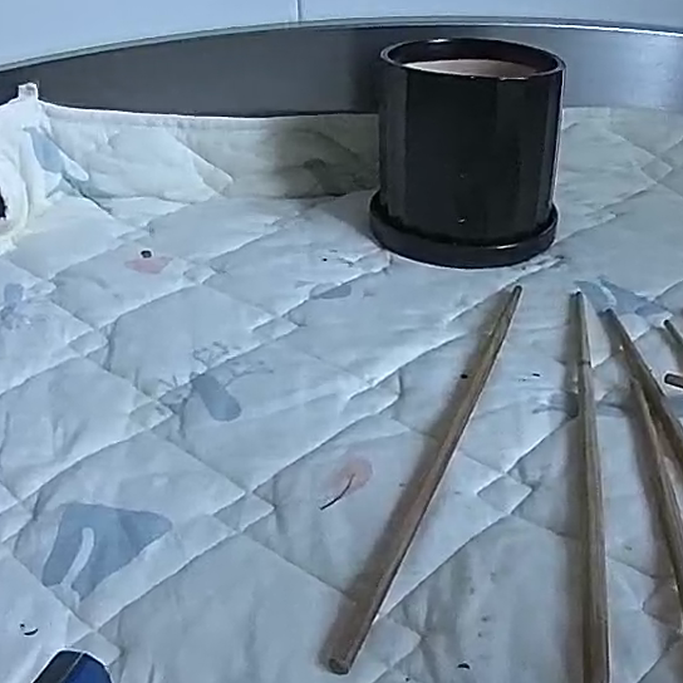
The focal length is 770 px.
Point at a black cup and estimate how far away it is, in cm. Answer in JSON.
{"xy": [467, 142], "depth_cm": 38.1}
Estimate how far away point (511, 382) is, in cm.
33.8
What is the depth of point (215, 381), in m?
0.34
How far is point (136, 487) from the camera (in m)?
0.28
